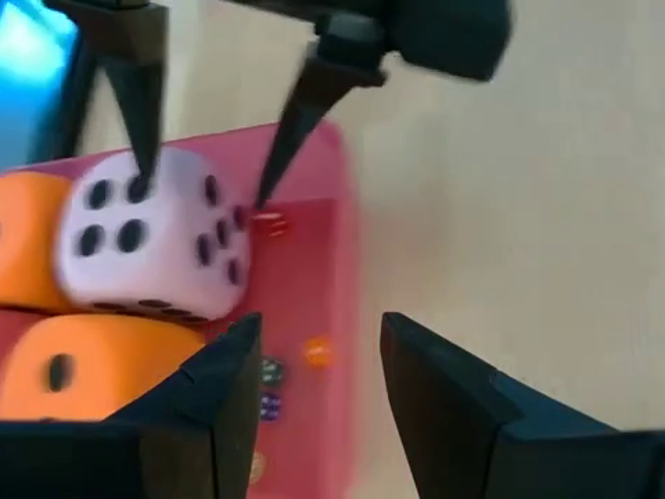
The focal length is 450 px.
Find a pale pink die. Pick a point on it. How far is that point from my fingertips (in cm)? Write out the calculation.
Where the fingertips would meet: at (317, 332), depth ≈ 11.0 cm
Pale pink die: at (154, 237), depth ≈ 20.4 cm
Forward = object depth − fingertip depth = 20.4 − 11.0 = 9.4 cm
Right of the fingertips ≈ -6.5 cm
Down from the fingertips ≈ -2.7 cm
Total distance = √(forward² + right² + down²) = √(9.4² + (-6.5)² + (-2.7)²) = 11.7 cm
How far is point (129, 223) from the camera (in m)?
0.212
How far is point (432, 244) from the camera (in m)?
0.239
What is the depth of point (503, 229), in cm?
22.8
